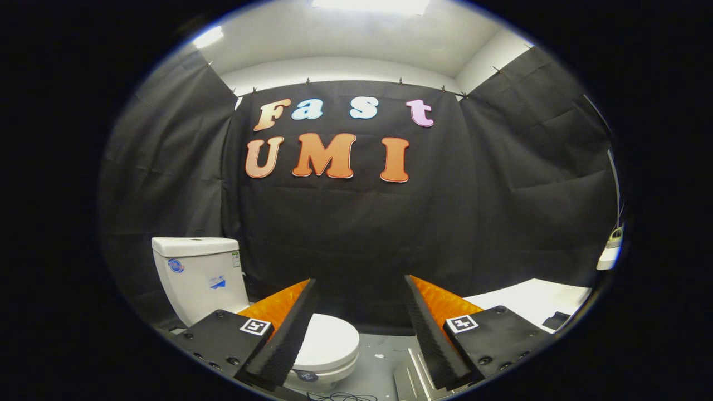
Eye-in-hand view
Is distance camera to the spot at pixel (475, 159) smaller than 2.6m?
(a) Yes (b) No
(a)

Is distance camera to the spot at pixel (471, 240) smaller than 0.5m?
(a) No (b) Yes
(a)

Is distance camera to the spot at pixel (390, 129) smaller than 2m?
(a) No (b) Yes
(b)

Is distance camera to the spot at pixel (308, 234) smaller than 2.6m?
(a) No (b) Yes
(b)

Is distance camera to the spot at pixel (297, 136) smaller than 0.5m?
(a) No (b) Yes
(a)

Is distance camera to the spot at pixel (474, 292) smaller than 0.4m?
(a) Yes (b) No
(b)

